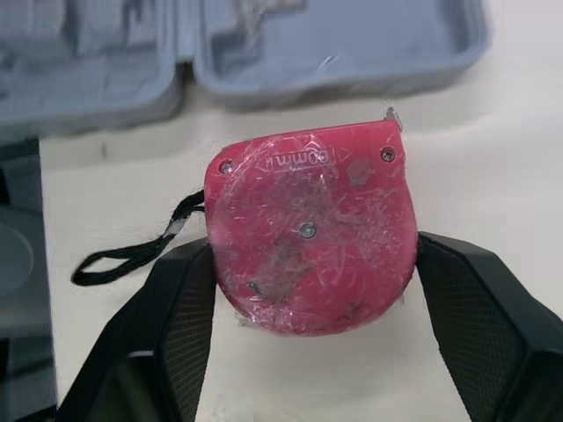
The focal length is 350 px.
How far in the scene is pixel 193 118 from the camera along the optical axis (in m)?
0.162

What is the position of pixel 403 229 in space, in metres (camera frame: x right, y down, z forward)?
(0.032, 0.005, 0.094)

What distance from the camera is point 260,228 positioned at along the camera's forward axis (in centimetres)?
9.5

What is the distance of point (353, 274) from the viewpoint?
0.092 meters

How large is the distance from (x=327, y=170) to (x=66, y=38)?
15.4 centimetres

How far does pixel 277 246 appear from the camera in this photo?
0.309ft

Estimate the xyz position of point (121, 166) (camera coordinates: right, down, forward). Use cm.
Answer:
(-7.5, -2.0, 16.0)

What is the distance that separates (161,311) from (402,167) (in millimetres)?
72

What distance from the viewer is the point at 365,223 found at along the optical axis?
3.71 inches

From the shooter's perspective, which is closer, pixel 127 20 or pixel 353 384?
pixel 353 384

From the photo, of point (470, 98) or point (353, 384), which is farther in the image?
point (470, 98)

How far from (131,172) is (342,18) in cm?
12.5

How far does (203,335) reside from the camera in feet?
0.279

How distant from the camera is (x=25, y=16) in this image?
0.168 metres

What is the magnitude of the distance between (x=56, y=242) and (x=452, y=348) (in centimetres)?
15.9

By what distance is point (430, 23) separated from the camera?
0.533 feet

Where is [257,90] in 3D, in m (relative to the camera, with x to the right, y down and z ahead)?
(-0.012, -0.052, 0.153)

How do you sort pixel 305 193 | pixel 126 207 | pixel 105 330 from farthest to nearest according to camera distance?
pixel 126 207 → pixel 305 193 → pixel 105 330

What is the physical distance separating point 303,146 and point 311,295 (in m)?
0.041

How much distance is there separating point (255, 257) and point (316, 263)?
16 millimetres

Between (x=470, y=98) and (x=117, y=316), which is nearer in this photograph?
(x=117, y=316)

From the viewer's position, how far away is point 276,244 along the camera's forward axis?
0.094 meters

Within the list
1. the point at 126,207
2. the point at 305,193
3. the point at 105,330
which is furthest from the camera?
the point at 126,207
